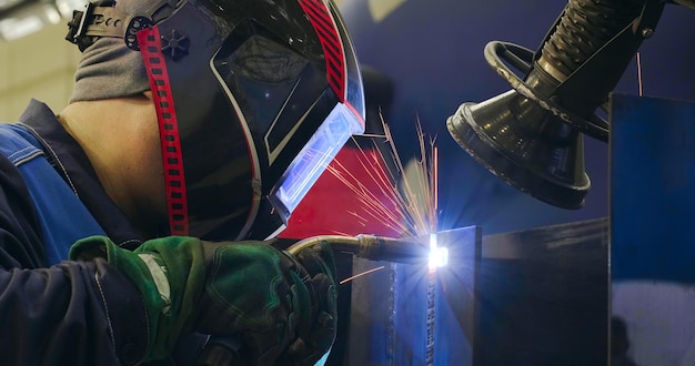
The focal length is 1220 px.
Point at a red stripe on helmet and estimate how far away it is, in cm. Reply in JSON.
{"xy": [167, 131], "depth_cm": 131.8}
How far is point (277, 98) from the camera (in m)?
1.39
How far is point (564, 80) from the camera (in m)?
1.30
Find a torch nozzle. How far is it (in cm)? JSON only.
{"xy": [371, 247], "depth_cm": 142.5}
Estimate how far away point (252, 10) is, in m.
1.37
